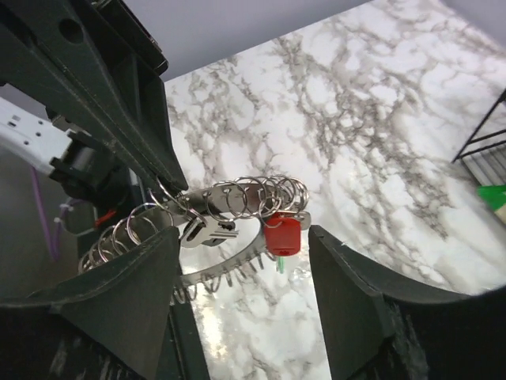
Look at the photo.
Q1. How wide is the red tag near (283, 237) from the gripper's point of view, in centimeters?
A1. 2.2 cm

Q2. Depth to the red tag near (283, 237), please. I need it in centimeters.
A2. 18.4 cm

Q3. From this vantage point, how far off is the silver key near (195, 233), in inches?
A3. 6.6 in

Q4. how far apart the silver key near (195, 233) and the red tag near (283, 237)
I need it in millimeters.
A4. 51 mm

